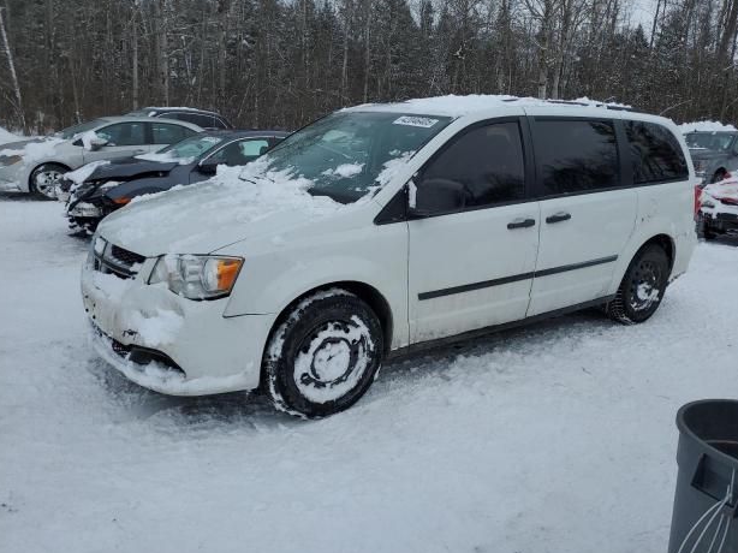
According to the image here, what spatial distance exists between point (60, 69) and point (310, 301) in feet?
124

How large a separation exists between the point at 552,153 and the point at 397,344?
1.90 m

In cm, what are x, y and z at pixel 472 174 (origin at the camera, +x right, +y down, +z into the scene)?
(70, -68, 432)

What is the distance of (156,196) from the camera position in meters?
4.59

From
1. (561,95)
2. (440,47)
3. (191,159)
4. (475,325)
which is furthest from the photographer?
(440,47)

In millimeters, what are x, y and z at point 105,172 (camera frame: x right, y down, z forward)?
(-3375, -1329, 8270)

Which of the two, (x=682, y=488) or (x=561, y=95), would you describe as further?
(x=561, y=95)

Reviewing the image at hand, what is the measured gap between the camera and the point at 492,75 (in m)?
34.3

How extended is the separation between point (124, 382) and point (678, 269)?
16.0ft

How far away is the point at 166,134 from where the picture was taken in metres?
12.1

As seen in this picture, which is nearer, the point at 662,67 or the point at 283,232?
the point at 283,232

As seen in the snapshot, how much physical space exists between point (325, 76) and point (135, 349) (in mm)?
31375

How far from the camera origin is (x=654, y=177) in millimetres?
5535

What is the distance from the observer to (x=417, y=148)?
413 centimetres

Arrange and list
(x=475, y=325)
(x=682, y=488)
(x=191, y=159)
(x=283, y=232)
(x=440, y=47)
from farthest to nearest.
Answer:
(x=440, y=47) → (x=191, y=159) → (x=475, y=325) → (x=283, y=232) → (x=682, y=488)

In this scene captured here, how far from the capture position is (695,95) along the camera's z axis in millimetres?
28649

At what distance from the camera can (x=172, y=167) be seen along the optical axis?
8448 mm

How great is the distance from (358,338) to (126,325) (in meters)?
1.31

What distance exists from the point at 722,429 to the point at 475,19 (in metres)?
34.3

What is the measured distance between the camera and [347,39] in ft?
121

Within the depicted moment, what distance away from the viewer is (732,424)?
2287 mm

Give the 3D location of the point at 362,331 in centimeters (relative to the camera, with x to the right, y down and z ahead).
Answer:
(-4, 33, 386)

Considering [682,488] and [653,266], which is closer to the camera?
[682,488]
